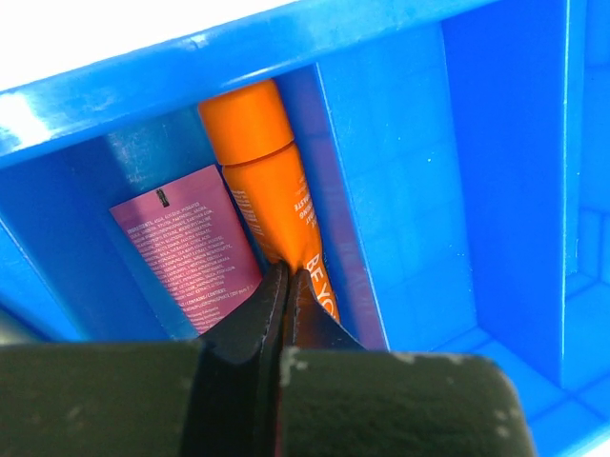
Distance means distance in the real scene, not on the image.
dist the spot at (108, 170) to the spot at (609, 119): 23.8 centimetres
farther of the spot at (337, 89) and the spot at (609, 119): the spot at (609, 119)
the spot at (432, 224) compared to the spot at (108, 170), nearer: the spot at (108, 170)
